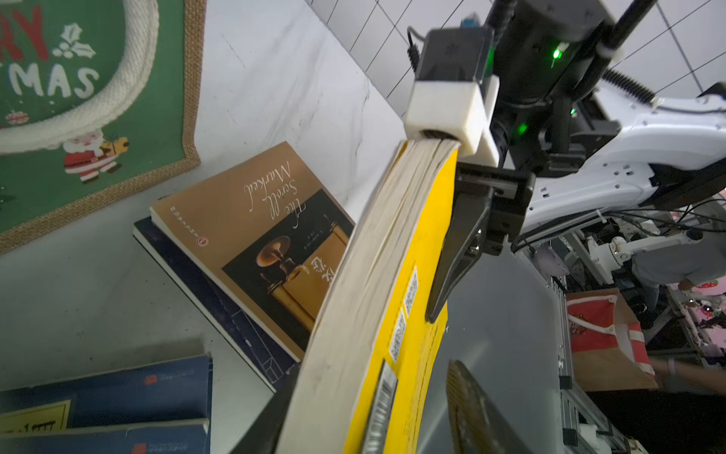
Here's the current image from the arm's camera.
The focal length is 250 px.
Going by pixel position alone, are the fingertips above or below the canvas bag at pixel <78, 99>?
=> The fingertips appear below the canvas bag at pixel <78, 99> in the photo.
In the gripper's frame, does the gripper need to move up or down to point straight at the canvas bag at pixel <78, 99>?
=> The gripper should go up.
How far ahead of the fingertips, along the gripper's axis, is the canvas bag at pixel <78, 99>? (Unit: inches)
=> Approx. 5 inches.
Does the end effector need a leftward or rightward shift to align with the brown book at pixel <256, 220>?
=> Easy: left.
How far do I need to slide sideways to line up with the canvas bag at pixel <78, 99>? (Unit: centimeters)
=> 20 centimeters to the left, roughly.
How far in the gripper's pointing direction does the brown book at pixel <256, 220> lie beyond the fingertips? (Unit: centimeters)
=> 15 centimeters more.
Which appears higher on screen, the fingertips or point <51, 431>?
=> In the image, the fingertips appear higher than point <51, 431>.
